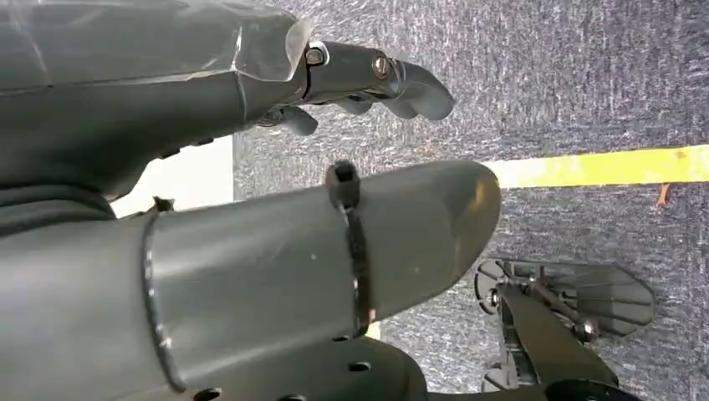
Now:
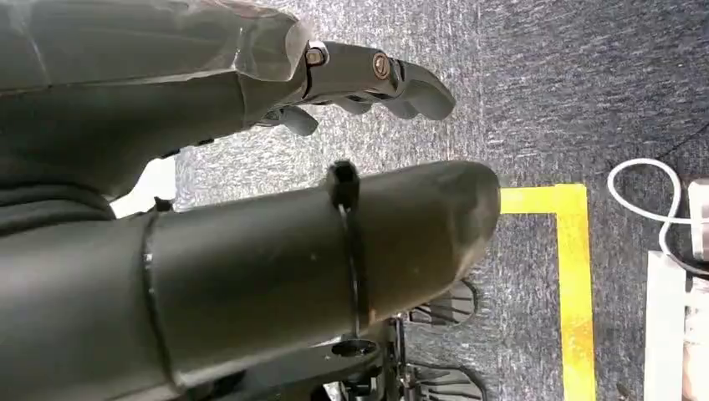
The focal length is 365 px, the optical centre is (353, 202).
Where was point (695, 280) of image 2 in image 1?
out of view
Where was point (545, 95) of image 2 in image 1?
out of view
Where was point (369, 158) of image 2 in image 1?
[483, 112]
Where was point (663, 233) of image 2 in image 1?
out of view
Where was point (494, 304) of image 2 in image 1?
[688, 314]
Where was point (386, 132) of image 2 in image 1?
[509, 76]
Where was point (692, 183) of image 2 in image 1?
out of view
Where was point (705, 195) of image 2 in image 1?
out of view
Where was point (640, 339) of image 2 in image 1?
out of view
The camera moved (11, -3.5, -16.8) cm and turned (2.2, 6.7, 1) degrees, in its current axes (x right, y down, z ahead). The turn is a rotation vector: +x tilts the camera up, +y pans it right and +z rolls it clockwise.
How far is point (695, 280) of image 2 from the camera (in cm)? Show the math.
In image 1: out of view, so can't triangulate
Depth by eye ≈ 39.3 cm
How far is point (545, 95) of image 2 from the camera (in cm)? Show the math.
In image 1: out of view, so can't triangulate
Depth by eye ≈ 60.9 cm
